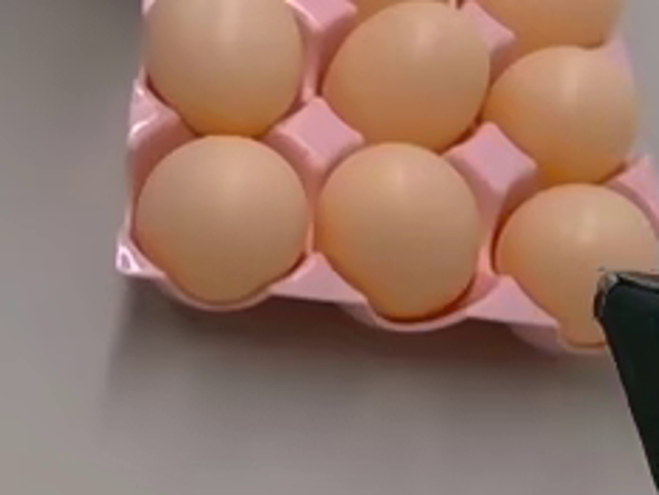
Query: From the camera's view, which side of the light orange-tan egg at (578, 233) should I push, left or right, to slide it toward the tan egg at (397, 210)?
Result: Right
Query: Excluding the object nearer the left edge of the view, which one remains, the light orange-tan egg at (578, 233) or the tan egg at (397, 210)?
Result: The light orange-tan egg
